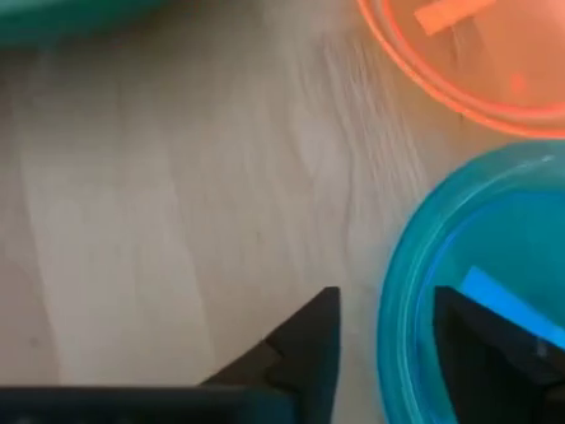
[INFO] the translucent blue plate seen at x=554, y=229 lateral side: right
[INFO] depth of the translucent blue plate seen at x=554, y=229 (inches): 6.7
